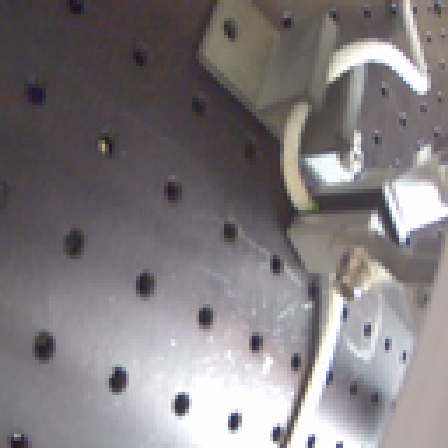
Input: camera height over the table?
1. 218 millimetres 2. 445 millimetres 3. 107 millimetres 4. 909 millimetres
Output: 3.
